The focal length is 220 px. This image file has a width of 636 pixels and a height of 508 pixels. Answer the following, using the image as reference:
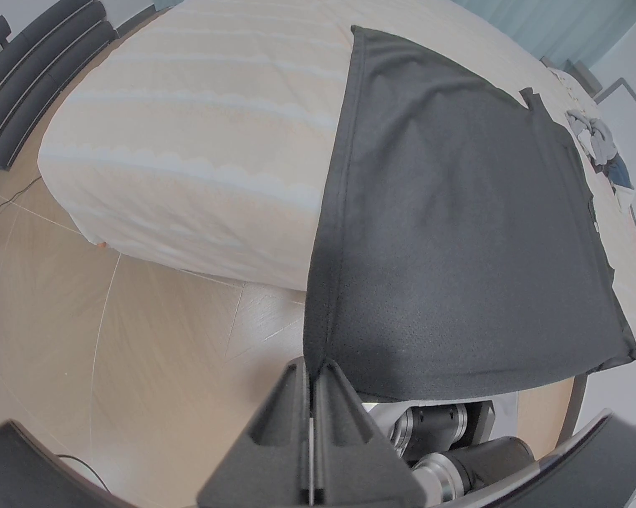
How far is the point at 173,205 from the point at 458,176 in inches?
10.00

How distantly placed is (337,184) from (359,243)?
4.5 centimetres

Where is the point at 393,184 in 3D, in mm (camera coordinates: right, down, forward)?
(60, -55, 163)

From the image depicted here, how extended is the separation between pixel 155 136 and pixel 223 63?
0.386 feet

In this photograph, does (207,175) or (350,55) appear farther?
(350,55)

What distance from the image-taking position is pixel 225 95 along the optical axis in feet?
0.530

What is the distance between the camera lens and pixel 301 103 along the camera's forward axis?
6.75 inches

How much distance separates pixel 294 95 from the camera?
17.3cm

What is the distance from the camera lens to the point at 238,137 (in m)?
0.153

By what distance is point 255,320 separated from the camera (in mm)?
521

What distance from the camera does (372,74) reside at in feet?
0.598

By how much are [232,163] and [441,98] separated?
0.236 meters

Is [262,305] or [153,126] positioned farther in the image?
[262,305]

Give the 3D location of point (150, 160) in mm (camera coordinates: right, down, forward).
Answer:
(-139, -78, 142)

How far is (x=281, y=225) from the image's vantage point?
0.166 meters

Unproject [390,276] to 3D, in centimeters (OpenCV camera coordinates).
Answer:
(5.1, 1.6, 14.9)

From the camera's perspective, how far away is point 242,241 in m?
0.185

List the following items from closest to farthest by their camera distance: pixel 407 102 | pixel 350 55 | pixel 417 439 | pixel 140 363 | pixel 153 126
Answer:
pixel 153 126 → pixel 407 102 → pixel 350 55 → pixel 417 439 → pixel 140 363

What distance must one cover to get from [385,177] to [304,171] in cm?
6.4

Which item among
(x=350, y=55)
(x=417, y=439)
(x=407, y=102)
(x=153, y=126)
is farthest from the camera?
(x=417, y=439)

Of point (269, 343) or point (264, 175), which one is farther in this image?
point (269, 343)

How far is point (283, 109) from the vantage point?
0.546 feet

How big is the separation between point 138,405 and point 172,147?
2.178 ft
